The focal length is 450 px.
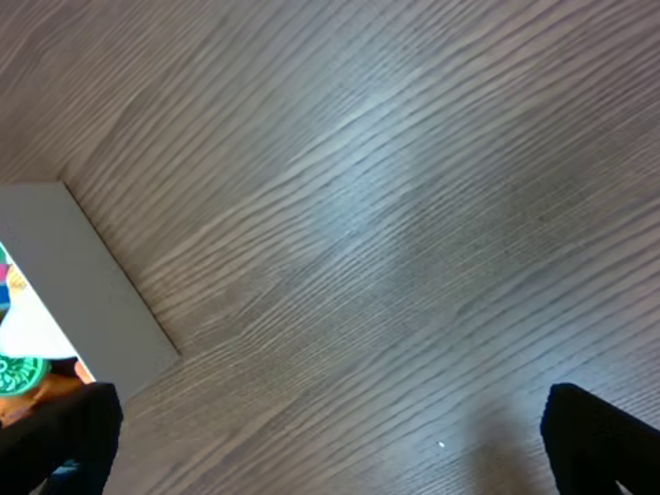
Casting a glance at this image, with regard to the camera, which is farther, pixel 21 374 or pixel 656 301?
pixel 21 374

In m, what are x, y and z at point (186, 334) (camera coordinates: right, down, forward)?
(-0.128, 0.078, 0.395)

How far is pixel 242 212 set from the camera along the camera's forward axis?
0.362 m

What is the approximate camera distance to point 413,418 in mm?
365

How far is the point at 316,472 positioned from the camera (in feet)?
1.293

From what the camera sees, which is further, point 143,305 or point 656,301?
point 143,305

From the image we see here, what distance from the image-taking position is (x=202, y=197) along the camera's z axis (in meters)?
0.366

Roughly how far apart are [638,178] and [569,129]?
55 mm

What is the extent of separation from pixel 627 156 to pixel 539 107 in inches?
2.58

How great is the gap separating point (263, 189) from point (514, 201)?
188mm

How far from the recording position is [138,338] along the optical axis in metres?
0.376

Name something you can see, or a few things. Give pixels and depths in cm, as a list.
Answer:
- green disc (6, 370): 35.9 cm

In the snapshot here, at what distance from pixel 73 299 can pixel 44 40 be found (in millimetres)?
221

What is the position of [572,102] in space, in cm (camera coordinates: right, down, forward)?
(16.2, -9.7, 29.7)

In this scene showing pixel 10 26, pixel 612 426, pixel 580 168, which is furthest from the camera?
pixel 10 26

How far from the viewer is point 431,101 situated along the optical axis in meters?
0.315

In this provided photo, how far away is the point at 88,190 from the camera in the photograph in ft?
1.274

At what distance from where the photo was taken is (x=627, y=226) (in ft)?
0.998
